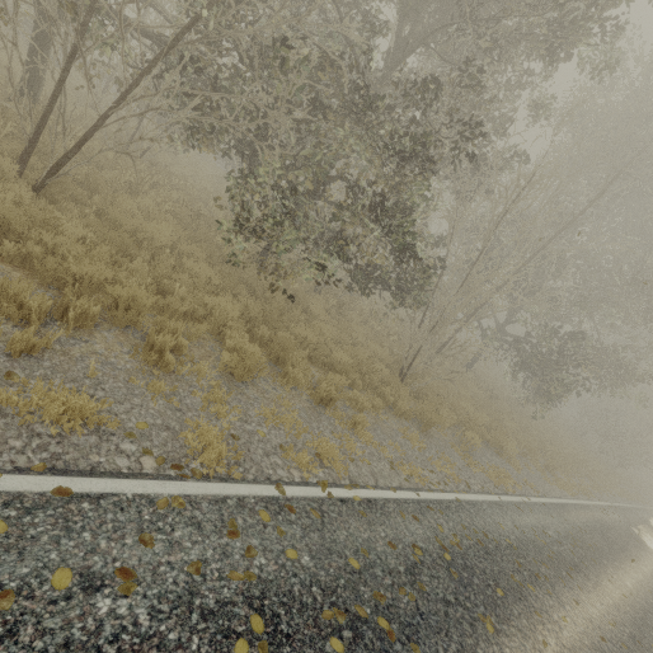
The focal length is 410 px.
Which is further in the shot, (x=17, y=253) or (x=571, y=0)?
(x=571, y=0)

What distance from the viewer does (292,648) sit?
10.2ft

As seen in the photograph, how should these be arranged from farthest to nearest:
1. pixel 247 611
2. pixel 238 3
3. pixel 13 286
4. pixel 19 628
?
1. pixel 238 3
2. pixel 13 286
3. pixel 247 611
4. pixel 19 628

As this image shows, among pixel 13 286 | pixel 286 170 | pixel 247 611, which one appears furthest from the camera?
pixel 286 170

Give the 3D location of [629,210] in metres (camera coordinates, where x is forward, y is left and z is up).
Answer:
(19.75, -15.00, 5.66)

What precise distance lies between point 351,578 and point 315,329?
6.41 metres

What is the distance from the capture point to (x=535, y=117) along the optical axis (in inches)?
523

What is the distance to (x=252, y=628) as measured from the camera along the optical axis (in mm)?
3060

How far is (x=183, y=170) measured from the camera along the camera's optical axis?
17.7 m

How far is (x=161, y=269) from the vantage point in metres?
7.72

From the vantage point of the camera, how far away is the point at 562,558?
8.23 metres

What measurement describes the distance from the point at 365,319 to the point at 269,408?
9.74 metres

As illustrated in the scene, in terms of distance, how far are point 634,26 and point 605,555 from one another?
21.6 metres

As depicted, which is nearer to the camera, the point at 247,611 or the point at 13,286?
the point at 247,611

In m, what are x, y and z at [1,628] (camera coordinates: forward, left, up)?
(2.27, 1.83, -1.71)

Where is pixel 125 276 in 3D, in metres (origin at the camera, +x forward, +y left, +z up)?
(7.15, 3.36, 0.80)

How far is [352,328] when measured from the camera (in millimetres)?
13826

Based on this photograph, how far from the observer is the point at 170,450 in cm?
447

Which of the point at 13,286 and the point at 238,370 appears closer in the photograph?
the point at 13,286

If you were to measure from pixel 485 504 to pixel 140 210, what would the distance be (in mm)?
10423

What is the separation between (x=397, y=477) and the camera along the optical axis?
717 cm

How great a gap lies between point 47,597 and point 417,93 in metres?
9.28

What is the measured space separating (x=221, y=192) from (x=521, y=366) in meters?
15.6
